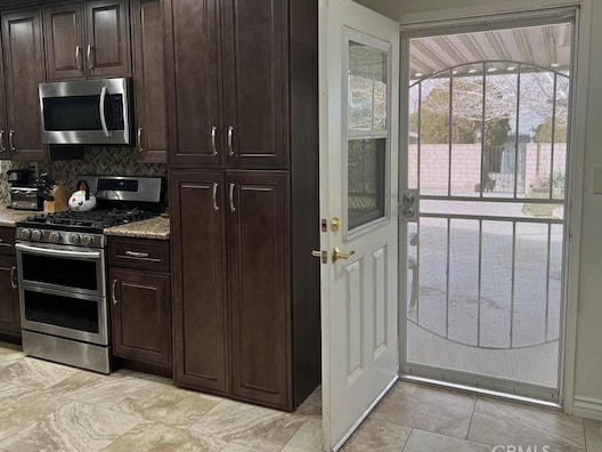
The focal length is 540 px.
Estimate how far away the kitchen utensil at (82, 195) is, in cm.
364.1
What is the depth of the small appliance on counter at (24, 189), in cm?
406.2
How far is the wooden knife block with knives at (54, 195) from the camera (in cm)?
387.7
